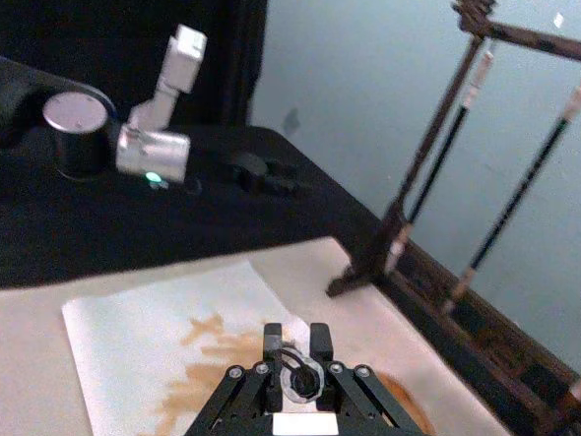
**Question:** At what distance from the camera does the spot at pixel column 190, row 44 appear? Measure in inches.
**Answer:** 12.8 in

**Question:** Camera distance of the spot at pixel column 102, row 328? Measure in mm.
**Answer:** 388 mm

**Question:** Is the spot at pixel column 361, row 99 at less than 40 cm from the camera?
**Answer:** nope

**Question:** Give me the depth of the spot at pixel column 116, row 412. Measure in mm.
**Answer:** 324 mm

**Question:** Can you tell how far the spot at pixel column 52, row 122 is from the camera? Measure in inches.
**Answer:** 14.6 in

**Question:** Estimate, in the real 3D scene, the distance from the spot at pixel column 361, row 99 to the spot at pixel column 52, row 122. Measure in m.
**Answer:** 0.523 m

